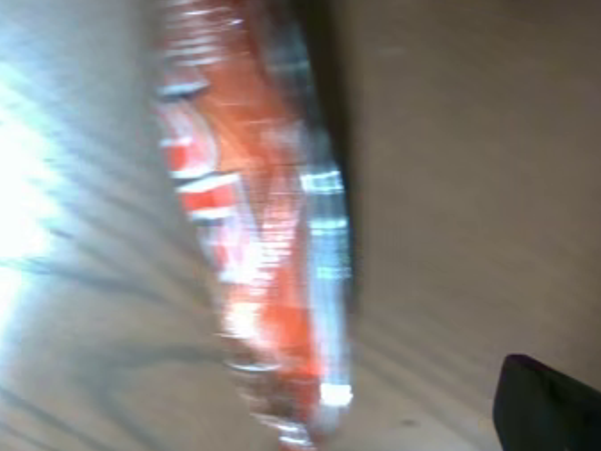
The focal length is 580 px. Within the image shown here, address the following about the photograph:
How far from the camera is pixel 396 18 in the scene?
0.178 m

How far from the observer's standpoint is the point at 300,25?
0.564 feet

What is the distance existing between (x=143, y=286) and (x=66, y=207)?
0.134 ft

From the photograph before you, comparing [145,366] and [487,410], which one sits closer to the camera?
[145,366]

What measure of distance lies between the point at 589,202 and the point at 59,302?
7.54 inches

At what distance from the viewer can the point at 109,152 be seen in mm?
177

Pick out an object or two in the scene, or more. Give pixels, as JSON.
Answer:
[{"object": "crinkly orange-red foil packet", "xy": [257, 207]}]

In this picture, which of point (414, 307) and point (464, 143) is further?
point (414, 307)

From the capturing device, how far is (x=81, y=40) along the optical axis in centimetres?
15.9

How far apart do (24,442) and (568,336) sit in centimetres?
22.7

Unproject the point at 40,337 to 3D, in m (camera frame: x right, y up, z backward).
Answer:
(-0.098, -0.043, -0.206)

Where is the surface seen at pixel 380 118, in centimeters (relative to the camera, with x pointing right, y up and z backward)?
(2.5, 3.4, -19.2)

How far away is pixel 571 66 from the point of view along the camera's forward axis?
0.648ft

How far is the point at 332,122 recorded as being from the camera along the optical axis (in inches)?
7.45

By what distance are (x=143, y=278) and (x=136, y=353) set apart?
0.035 m

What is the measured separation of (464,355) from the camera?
0.823 feet

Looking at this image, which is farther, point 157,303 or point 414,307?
point 414,307

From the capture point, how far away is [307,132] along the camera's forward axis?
0.187 meters
